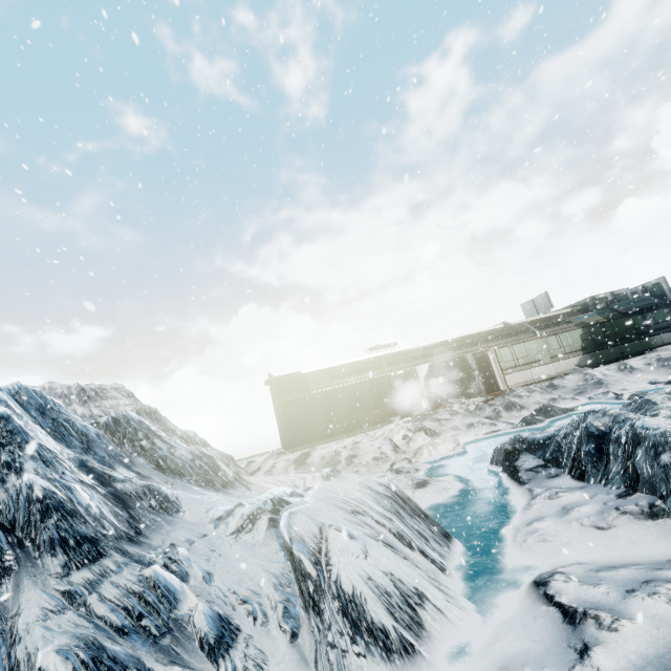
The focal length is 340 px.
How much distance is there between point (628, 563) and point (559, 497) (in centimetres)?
208

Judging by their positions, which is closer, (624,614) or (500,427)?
(624,614)

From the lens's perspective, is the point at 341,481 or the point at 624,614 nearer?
the point at 624,614

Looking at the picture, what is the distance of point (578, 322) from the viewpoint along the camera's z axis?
23.8 meters

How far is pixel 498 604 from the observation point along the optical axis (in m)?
4.06

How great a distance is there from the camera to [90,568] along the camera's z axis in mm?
4215

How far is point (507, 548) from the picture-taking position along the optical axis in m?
5.04

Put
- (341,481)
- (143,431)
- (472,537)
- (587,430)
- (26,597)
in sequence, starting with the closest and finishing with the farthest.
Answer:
(26,597) → (341,481) → (472,537) → (587,430) → (143,431)

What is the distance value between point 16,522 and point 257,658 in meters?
3.72

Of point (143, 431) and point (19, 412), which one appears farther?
point (143, 431)

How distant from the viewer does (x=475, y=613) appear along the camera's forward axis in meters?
3.88

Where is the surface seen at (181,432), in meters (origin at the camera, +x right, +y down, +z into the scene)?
(-6.29, 3.97, 13.73)

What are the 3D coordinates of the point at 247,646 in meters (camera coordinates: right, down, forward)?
(-0.98, 3.47, 3.74)

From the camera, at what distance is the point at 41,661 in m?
3.07

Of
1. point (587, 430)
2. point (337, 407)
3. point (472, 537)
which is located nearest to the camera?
point (472, 537)

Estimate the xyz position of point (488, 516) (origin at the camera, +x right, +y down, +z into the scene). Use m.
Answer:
(3.09, 3.67, 6.80)

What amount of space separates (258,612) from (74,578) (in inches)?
88.6

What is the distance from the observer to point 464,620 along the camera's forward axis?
12.3 ft

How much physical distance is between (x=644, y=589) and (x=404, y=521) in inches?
108

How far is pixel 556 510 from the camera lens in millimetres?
5465

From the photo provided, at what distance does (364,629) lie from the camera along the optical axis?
3.42 meters

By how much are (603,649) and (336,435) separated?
1680 centimetres

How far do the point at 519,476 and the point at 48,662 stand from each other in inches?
314
